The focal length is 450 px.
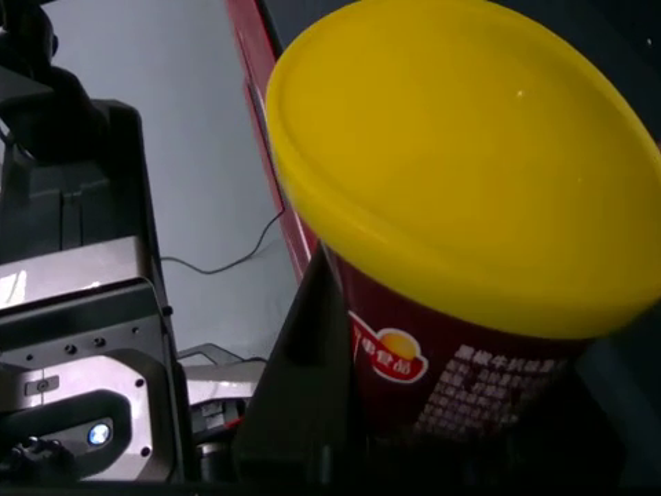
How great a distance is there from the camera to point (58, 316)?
0.448 m

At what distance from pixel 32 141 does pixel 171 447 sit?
0.345 meters

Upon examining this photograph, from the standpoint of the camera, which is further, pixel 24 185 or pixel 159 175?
pixel 159 175

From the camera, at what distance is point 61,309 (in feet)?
1.467

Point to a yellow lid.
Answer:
(478, 152)

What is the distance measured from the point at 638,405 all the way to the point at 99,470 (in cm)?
39.1

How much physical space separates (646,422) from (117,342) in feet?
1.444

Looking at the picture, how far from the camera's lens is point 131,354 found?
17.55 inches

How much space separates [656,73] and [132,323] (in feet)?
1.641

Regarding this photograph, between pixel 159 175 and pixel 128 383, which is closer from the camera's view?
pixel 128 383

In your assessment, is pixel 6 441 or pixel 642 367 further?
pixel 6 441

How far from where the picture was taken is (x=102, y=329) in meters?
0.464

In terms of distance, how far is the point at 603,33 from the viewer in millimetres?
331

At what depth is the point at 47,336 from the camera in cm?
45.3

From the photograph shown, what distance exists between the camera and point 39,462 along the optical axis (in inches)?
14.97

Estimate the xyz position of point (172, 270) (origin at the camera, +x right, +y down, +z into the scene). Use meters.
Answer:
(-0.473, 0.069, 1.404)

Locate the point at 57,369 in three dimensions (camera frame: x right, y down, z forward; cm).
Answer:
(-24.7, 11.1, 42.8)

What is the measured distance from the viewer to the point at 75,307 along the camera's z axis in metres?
0.449
